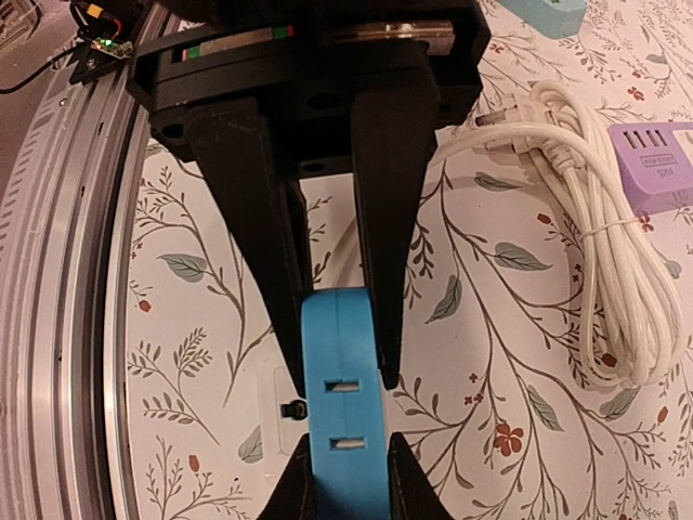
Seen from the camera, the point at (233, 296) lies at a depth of 7 inches.
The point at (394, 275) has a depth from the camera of 3 inches.
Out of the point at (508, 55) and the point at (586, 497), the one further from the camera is the point at (508, 55).
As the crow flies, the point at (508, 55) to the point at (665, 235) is 7 inches.
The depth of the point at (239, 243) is 3 inches.
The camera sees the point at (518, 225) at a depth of 7 inches.
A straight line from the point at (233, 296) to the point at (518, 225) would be 6 inches long.
